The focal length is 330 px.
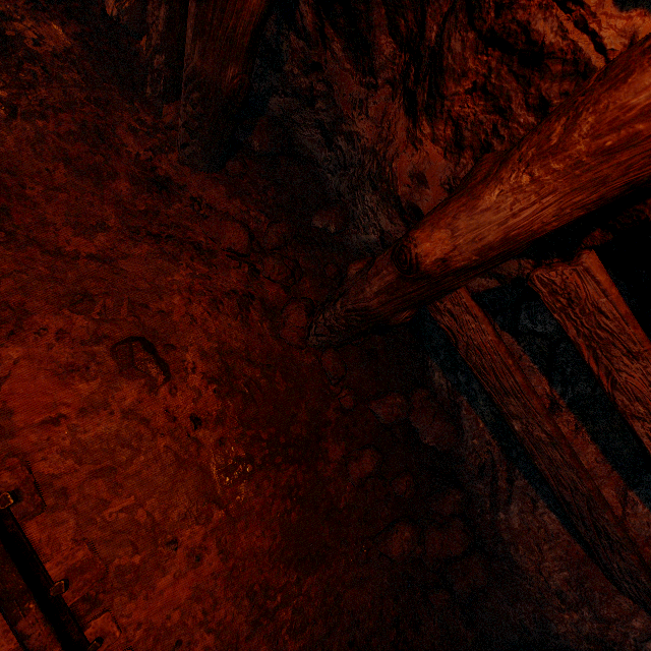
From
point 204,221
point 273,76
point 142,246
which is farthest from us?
point 273,76

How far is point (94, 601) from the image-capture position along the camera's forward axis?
1398 millimetres

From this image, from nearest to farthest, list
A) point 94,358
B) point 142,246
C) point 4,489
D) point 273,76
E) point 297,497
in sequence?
1. point 4,489
2. point 94,358
3. point 297,497
4. point 142,246
5. point 273,76

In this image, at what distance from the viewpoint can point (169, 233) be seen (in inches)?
85.5

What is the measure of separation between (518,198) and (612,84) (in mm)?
310

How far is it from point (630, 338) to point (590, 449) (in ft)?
3.47

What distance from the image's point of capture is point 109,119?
2.10 m

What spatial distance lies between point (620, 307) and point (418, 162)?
51.6 inches

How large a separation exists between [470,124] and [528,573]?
2793 mm

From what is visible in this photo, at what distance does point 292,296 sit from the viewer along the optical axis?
92.4 inches

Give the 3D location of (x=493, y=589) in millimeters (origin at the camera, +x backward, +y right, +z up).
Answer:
(-2287, 1183, -1855)

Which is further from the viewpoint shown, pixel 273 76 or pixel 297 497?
pixel 273 76

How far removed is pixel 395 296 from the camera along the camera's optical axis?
1569mm

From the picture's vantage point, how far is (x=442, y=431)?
8.07 ft

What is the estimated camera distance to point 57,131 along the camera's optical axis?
6.29ft

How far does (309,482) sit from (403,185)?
200 cm

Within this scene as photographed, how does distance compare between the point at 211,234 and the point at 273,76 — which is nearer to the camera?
the point at 211,234

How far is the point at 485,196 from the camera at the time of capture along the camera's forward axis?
107 cm

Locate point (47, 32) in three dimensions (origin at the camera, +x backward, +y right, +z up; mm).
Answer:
(-2082, -1779, 1877)

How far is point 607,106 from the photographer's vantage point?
2.54 ft

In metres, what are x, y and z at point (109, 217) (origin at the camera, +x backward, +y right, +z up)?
(-2.02, -1.34, 0.67)

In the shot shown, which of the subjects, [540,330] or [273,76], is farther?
[273,76]

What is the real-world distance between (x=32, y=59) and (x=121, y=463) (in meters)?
2.44
